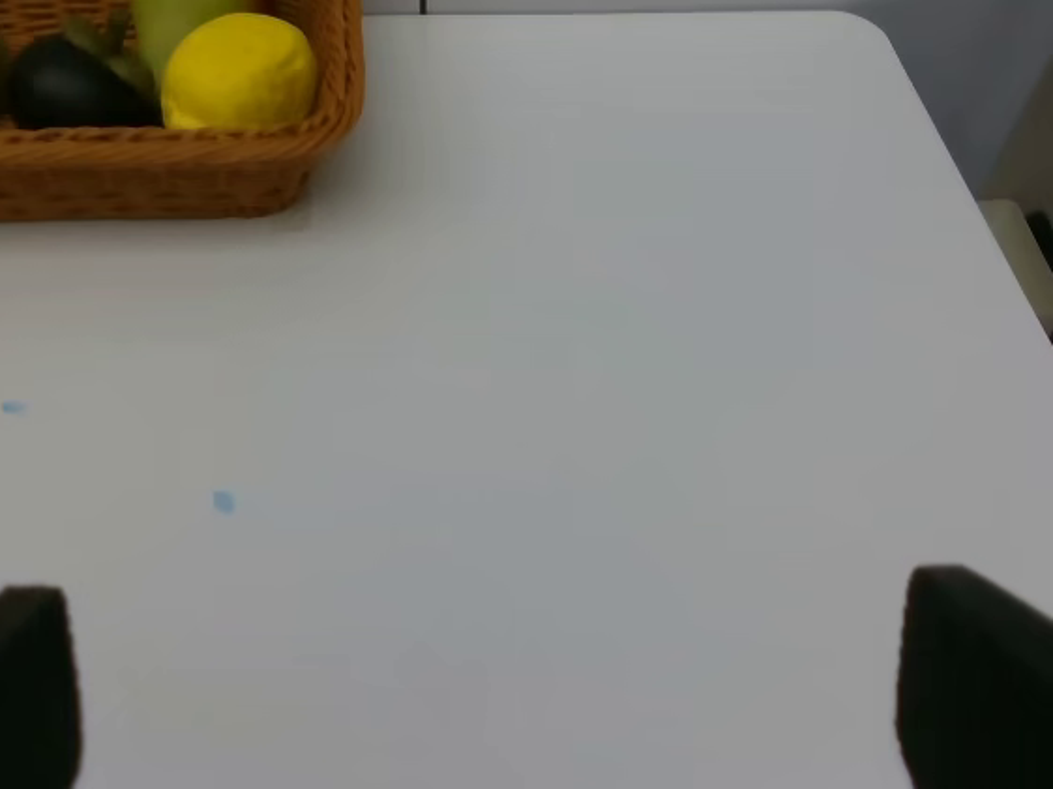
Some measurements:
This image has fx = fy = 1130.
To fit around the lemon, the fingers should spread 6.7cm.
